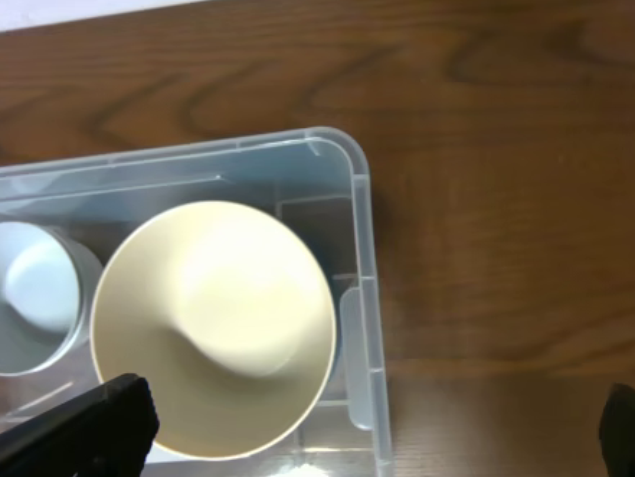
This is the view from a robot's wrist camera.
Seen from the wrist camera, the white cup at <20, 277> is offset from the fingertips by 31 centimetres to the left.
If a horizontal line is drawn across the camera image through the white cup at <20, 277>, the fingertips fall below it.
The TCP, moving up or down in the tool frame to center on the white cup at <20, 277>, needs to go 12 centimetres down.
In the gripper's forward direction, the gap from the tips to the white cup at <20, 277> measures 28 centimetres.
